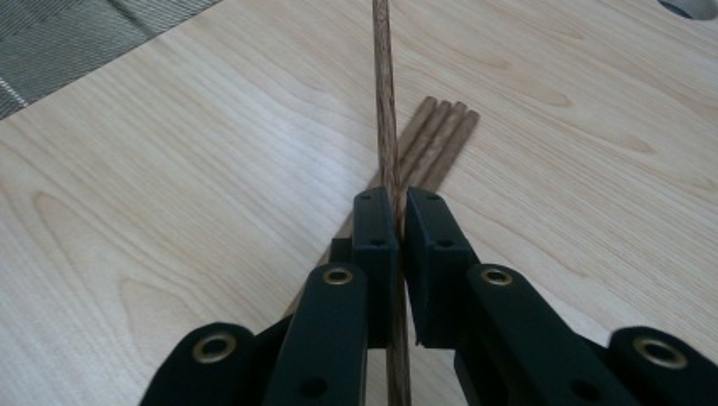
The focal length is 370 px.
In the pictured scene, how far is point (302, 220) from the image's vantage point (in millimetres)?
163

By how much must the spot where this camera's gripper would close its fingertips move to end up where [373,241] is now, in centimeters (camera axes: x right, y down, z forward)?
(-0.6, 0.2, -3.1)

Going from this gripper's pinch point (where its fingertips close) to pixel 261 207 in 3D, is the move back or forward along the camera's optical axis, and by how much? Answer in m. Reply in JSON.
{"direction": "forward", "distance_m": 0.053}

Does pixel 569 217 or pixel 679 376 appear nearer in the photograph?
pixel 679 376

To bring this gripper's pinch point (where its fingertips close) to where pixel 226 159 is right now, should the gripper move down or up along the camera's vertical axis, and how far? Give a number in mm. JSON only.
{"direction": "up", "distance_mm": 27}

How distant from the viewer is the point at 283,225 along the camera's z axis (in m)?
0.161

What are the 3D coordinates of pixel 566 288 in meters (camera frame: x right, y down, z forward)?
(0.091, 0.038, 0.159)

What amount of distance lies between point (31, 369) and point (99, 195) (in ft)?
0.229

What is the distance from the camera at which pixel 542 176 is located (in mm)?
186

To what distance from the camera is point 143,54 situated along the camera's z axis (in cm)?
20.1

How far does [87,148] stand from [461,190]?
17.8 cm

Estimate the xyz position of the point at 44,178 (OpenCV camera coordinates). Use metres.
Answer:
(-0.139, -0.011, 0.162)

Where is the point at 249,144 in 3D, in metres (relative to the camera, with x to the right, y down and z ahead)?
(-0.053, -0.028, 0.180)

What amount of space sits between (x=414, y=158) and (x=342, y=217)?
0.148 feet

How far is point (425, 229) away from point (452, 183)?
0.101 m

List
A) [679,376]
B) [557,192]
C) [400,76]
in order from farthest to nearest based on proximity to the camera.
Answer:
[400,76], [557,192], [679,376]

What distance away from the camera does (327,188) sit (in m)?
0.172

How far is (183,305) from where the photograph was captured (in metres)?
0.142

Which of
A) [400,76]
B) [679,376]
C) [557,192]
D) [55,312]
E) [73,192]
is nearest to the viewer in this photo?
[679,376]

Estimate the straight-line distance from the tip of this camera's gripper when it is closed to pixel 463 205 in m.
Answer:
0.074

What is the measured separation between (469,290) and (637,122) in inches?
8.12

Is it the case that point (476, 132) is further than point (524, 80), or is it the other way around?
point (524, 80)

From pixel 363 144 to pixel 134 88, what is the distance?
0.401 feet

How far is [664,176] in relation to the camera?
19.3 cm

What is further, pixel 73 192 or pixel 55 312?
pixel 73 192

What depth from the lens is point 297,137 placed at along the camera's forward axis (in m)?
0.184

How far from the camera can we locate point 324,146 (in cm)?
18.3
